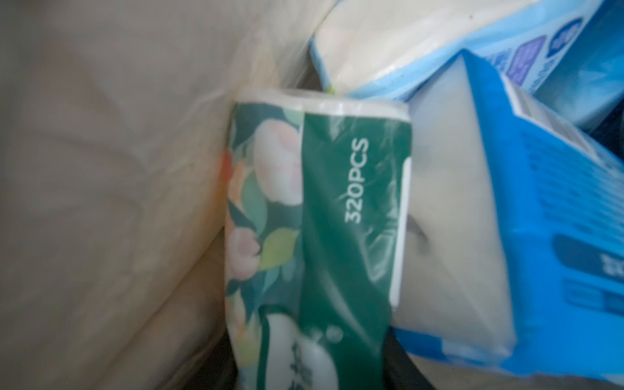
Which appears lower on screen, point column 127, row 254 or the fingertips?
The fingertips.
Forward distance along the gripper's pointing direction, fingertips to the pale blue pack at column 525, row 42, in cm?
3.0 cm.
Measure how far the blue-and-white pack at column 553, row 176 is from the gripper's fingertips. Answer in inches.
3.6 in.
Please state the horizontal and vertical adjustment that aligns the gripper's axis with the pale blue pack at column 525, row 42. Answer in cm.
Right 7.8 cm and up 9.7 cm.
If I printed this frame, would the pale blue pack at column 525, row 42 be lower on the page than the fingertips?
No.
